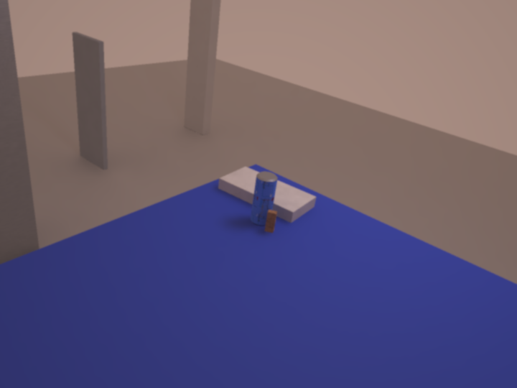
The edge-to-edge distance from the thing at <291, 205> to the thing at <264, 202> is 2.8cm.
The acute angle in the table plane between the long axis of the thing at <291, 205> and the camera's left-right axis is 36°.
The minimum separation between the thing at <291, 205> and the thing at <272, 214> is 6.4cm.
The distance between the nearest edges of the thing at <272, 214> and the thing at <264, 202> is 0.8cm.
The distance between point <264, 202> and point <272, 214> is 3.6cm.
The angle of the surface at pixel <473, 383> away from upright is 90°.
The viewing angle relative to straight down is 62°.
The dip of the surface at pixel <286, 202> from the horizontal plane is 0°.
